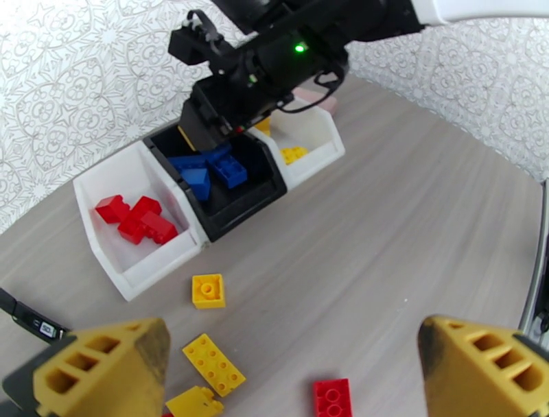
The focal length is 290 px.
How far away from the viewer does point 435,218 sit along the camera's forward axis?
1.238 feet

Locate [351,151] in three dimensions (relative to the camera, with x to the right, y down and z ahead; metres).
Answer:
(0.107, -0.082, 0.474)

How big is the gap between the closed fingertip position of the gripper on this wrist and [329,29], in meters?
0.19

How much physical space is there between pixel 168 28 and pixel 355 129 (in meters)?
0.42

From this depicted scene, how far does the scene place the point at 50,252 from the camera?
1.015 feet

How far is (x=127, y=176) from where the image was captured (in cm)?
36.4

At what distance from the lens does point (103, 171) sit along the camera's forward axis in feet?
1.08

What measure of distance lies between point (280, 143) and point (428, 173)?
0.854 feet

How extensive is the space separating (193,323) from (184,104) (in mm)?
230

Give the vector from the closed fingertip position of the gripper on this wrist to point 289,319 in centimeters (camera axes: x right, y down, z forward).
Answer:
(-0.1, 7.7, 19.2)

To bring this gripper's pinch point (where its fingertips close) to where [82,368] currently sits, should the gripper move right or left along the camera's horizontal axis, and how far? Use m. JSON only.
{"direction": "left", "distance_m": 0.056}

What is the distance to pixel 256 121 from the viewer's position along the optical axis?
28.8 centimetres

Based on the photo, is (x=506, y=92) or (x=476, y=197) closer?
(x=476, y=197)

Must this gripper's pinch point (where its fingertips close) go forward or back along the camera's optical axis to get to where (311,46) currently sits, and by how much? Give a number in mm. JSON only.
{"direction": "forward", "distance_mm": 103}

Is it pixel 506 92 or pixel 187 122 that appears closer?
pixel 187 122

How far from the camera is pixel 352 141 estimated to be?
1.617 ft

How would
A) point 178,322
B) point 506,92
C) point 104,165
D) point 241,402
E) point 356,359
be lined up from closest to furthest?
1. point 241,402
2. point 356,359
3. point 178,322
4. point 104,165
5. point 506,92

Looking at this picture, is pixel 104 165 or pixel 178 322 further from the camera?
pixel 104 165

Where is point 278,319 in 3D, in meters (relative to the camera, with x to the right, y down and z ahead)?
(-0.011, 0.126, 0.282)

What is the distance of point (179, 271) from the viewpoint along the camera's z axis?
1.031 ft

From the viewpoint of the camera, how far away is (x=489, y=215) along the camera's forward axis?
38.5cm

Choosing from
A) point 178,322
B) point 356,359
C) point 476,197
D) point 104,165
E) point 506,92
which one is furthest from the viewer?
point 506,92

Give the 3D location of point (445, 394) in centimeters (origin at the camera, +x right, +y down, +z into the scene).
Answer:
(5.1, 6.3, 6.3)

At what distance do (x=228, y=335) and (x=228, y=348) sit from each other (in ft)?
0.05

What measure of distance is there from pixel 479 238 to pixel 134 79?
2.155 feet

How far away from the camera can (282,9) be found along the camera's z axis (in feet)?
0.60

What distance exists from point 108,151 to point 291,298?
464 millimetres
